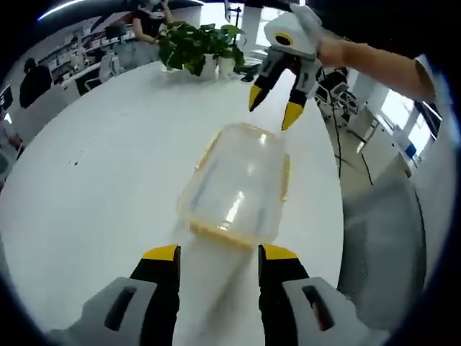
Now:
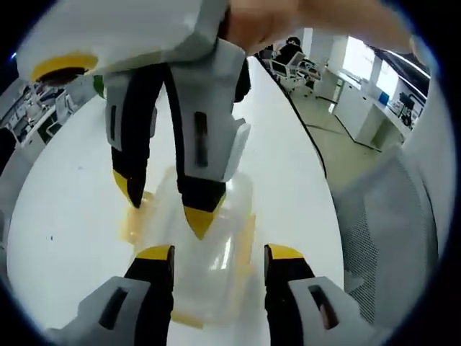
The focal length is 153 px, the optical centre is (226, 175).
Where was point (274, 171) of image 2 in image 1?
[303, 167]
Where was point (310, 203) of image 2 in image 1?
[326, 201]
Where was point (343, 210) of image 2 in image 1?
[349, 218]
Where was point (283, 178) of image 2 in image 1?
[308, 174]
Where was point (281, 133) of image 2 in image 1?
[314, 143]
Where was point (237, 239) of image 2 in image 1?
[264, 205]
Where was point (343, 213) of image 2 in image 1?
[349, 221]
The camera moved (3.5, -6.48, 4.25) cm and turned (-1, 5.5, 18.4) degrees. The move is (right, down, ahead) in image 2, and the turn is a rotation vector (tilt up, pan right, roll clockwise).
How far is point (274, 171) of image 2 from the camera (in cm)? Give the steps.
In image 1: (303, 167)
Lens distortion: too large to triangulate
Depth ≈ 28.4 cm
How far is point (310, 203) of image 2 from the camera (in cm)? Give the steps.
In image 1: (326, 201)
Lens distortion: too large to triangulate
Depth ≈ 24.0 cm
